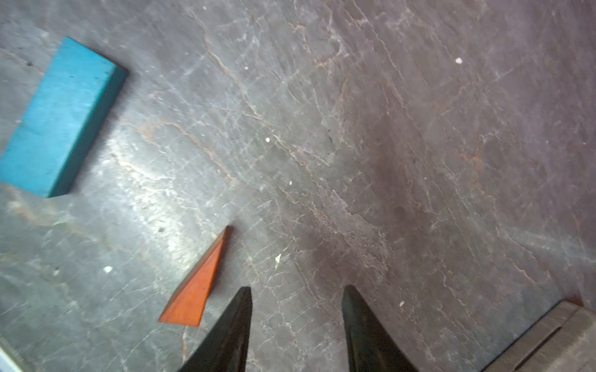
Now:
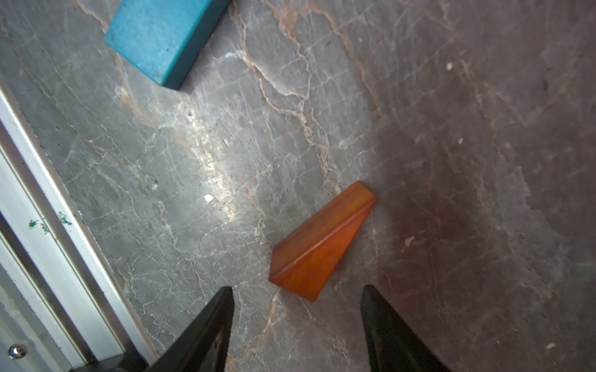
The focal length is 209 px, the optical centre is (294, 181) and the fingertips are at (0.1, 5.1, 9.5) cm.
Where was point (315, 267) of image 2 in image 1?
[192, 300]
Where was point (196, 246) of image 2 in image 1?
[104, 312]
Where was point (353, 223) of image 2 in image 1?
[212, 257]
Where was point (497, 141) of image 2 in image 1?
[314, 178]
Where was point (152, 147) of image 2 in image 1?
[50, 241]
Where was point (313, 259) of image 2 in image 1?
[188, 294]
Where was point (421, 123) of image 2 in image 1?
[260, 177]
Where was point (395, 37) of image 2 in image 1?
[226, 129]
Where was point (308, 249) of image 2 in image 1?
[184, 287]
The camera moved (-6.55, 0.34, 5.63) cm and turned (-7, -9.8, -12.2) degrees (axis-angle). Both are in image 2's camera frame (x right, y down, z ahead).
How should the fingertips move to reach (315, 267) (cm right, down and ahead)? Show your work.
Same point in image 1: (192, 300)
Lens distortion: small
With the camera's turn undone = (192, 300) rotated by (7, 9.8, 12.2) degrees = (220, 244)
Disparity in x = 220 - 315 = -95 px
Pixels from centre = 220 - 294 = -74 px
Depth = (focal length * move right - pixels from centre * move ahead) / disparity = (209 * (-6.55) - (-74) * 5.63) / (-95) = (-1368.95 - (-416.62)) / (-95) = -952.33 / (-95) = 10.0 cm
Right of the camera ~ 1.0 cm
Down from the camera ~ 3.8 cm
From the fingertips = (right, down, depth) - fingertips = (1.0, 3.8, 10.0) - (0.1, 5.1, 9.5) = (0.9, -1.3, 0.5) cm
Between the fingers? maybe
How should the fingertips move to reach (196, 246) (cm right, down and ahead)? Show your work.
Same point in image 1: (104, 312)
Lens distortion: small
With the camera's turn undone = (104, 312) rotated by (7, 9.8, 12.2) degrees = (152, 234)
Disparity in x = 152 - 196 = -44 px
Pixels from centre = 152 - 294 = -142 px
Depth = (focal length * move right - pixels from centre * move ahead) / disparity = (209 * (-6.55) - (-142) * 5.63) / (-44) = (-1368.95 - (-799.46)) / (-44) = -569.49 / (-44) = 12.9 cm
Right of the camera ~ -6.1 cm
Down from the camera ~ 3.8 cm
From the fingertips = (right, down, depth) - fingertips = (-6.1, 3.8, 12.9) - (0.1, 5.1, 9.5) = (-6.2, -1.3, 3.4) cm
Between the fingers? no
